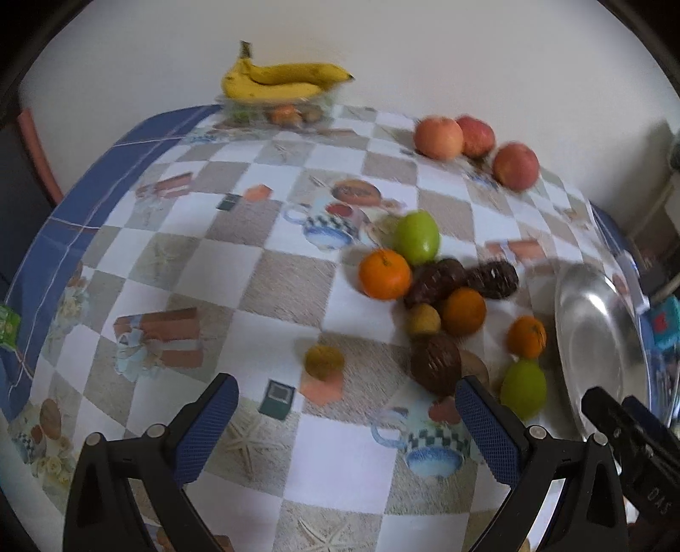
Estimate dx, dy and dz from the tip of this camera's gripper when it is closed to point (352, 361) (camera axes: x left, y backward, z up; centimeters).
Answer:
(-0.6, -4.7, -0.9)

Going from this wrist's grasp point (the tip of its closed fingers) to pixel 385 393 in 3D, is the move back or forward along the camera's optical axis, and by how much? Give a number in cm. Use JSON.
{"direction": "forward", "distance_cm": 3.7}

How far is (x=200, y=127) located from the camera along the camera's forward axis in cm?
34.0

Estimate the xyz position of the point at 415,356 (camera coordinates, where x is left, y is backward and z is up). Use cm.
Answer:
(-4.6, -16.1, -3.7)

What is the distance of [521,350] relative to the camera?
17.4 centimetres

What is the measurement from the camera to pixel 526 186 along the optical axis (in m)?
0.290

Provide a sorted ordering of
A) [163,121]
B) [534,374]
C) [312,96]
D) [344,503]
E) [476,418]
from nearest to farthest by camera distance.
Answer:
[476,418] → [344,503] → [534,374] → [312,96] → [163,121]

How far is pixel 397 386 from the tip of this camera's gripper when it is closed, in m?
0.061

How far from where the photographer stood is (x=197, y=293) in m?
0.191

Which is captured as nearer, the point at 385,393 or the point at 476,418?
the point at 476,418

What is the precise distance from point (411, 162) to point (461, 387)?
0.294m

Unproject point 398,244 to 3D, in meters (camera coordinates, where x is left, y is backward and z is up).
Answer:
(-0.044, -0.207, 0.044)

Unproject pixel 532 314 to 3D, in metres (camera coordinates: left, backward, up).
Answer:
(-0.188, -0.211, -0.016)

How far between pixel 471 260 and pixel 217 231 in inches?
9.77

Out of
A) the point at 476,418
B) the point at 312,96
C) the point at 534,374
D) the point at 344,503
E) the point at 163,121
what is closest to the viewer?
the point at 476,418

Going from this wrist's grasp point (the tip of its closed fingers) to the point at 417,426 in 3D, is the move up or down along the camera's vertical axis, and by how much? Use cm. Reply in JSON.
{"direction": "down", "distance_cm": 5.2}

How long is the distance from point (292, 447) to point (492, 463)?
0.121m

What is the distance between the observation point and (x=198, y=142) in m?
0.308

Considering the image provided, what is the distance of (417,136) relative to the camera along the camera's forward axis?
30.0 centimetres

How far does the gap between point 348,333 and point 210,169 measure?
0.875ft

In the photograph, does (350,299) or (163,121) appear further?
(163,121)

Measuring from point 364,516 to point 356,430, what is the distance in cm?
6.3

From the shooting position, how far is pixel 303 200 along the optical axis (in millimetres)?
249

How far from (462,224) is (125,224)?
39.1 cm

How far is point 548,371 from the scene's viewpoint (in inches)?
7.20

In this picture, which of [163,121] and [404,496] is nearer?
[404,496]

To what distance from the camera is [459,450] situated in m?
0.149
